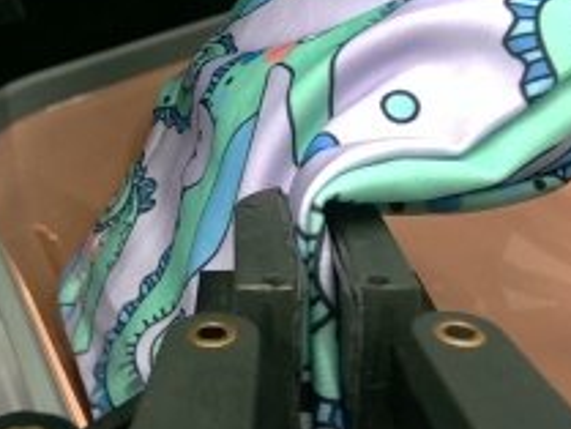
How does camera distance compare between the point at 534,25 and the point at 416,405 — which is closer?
the point at 416,405

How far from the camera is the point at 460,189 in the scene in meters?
0.093

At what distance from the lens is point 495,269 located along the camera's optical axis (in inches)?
9.46

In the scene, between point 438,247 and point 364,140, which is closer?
point 364,140

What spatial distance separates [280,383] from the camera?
0.079 meters

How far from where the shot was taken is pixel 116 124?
8.26 inches

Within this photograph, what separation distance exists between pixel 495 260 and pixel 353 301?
0.180 m

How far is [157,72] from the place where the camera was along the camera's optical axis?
0.695 feet

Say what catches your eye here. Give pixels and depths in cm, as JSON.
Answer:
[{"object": "cloth", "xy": [493, 36], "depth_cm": 9.4}, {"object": "tub", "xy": [547, 269], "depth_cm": 23.8}]

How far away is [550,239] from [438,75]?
178 millimetres

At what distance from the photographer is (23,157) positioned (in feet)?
0.636

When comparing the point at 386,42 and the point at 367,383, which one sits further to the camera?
the point at 386,42

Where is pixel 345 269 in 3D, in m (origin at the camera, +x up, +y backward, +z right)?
(-0.008, -0.083, 0.008)

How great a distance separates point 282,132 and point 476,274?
0.152 m

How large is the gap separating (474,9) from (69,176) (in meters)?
0.156

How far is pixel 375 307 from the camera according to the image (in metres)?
0.078

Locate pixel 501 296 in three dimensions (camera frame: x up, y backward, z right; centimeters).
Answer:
(-3.1, -23.0, 8.1)

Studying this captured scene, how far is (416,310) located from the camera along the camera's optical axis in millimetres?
78
